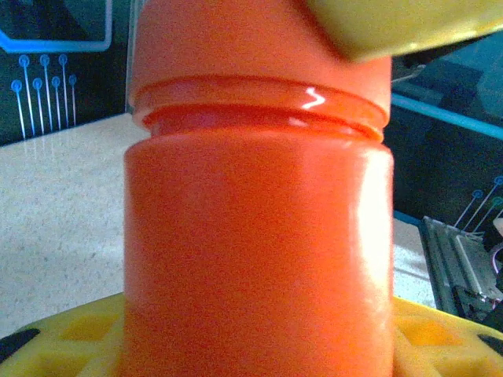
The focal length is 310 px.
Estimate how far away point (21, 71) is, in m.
0.503
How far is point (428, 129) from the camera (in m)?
0.582
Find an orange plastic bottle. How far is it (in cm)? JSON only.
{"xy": [257, 258], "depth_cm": 4.6}
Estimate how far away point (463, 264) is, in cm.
52.4
